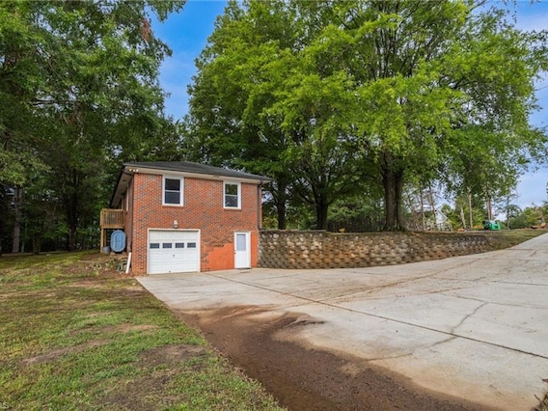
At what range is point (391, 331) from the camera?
14.2 ft

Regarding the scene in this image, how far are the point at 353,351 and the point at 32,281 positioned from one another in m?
10.9

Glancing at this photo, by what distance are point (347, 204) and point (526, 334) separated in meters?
27.9

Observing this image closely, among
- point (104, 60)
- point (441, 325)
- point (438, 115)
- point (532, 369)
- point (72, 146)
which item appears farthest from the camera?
point (72, 146)

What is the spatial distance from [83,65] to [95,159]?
37.8ft

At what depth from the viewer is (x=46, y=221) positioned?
26.7 m

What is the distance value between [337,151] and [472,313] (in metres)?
14.5

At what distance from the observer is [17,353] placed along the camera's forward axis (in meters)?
3.62

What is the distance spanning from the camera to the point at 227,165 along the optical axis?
69.8 ft

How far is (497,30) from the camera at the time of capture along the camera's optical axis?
13864mm

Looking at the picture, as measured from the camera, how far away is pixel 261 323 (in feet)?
16.1

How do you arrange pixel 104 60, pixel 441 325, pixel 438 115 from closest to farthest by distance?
pixel 441 325
pixel 438 115
pixel 104 60

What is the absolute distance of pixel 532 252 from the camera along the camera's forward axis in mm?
11997

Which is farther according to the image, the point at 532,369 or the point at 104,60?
the point at 104,60

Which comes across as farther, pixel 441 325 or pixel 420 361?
pixel 441 325

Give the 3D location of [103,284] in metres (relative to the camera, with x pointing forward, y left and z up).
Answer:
(9.54, 5.35, -2.47)

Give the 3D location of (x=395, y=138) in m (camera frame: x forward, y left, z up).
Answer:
(10.83, -4.37, 2.42)

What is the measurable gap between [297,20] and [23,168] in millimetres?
15206

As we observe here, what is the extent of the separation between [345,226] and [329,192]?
392 inches

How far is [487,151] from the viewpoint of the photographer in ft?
40.4

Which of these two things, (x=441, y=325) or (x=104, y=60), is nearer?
(x=441, y=325)

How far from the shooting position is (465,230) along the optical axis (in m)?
30.2

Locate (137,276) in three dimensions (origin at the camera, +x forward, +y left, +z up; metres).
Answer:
(11.70, 5.26, -2.74)
